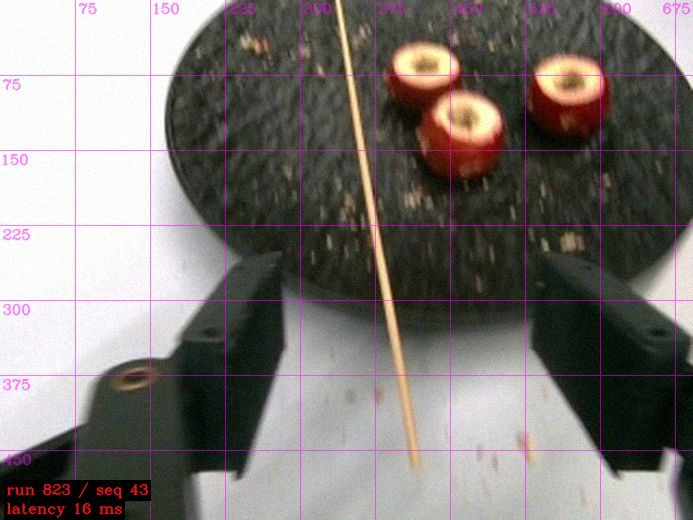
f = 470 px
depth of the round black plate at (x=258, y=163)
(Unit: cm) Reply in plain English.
Approximately 17.4 centimetres.
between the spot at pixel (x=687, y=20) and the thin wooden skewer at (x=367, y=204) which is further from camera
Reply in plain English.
Looks like the spot at pixel (x=687, y=20).
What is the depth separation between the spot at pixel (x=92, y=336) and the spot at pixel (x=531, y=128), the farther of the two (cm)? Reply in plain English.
About 3.6 centimetres further away.
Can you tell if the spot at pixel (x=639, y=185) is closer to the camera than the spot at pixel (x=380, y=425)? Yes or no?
no
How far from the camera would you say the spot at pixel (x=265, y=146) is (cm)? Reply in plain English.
Looks like 18.0 centimetres.
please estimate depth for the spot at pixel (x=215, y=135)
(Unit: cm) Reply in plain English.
17.7 centimetres or so.
